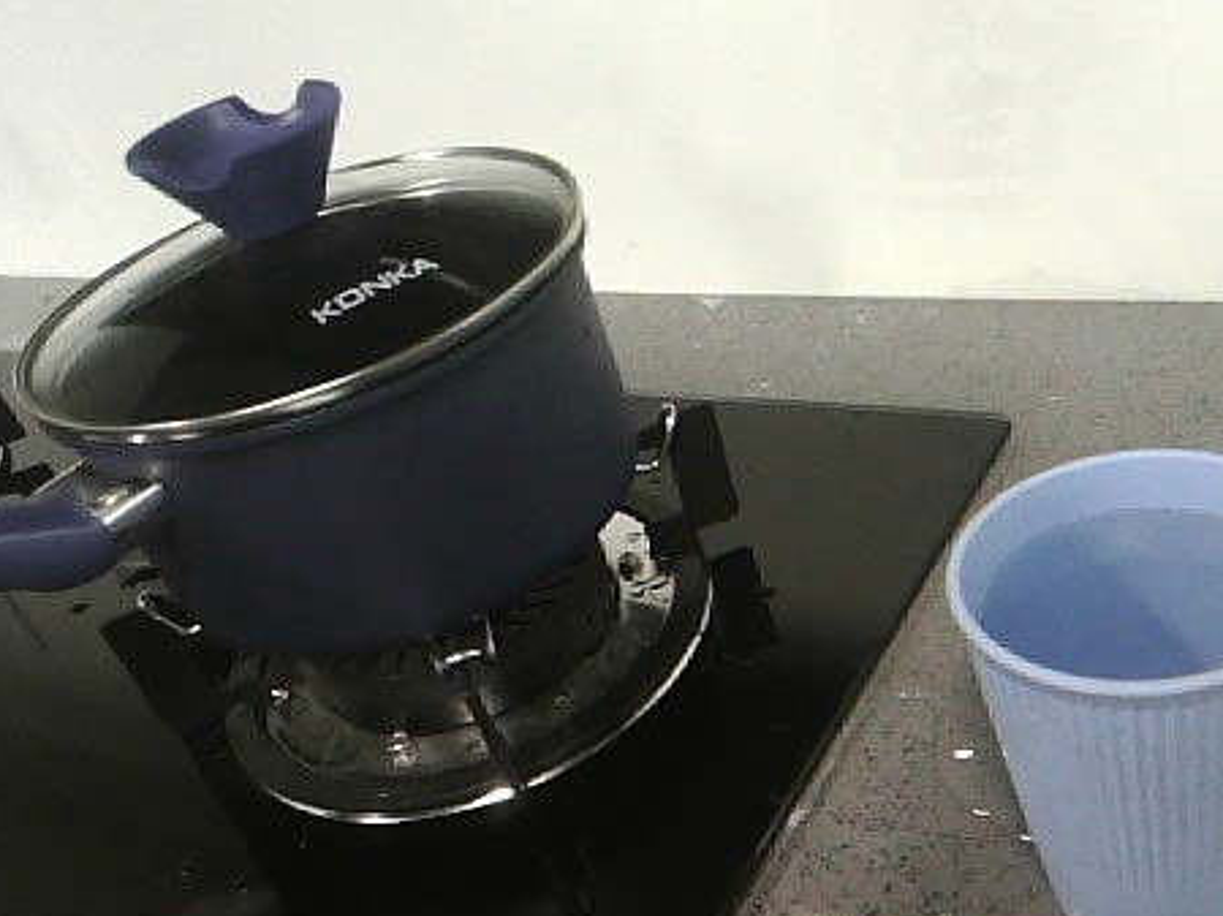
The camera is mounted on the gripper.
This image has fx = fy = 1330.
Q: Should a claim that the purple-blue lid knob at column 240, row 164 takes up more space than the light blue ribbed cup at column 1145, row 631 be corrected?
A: yes
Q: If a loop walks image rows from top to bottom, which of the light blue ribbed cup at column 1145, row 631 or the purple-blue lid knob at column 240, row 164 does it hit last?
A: the light blue ribbed cup
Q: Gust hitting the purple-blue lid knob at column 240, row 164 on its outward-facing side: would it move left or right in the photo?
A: right
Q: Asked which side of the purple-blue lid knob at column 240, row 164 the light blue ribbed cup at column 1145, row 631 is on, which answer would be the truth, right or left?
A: right
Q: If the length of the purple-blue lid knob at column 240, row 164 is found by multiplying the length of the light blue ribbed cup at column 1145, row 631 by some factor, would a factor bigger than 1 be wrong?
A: yes
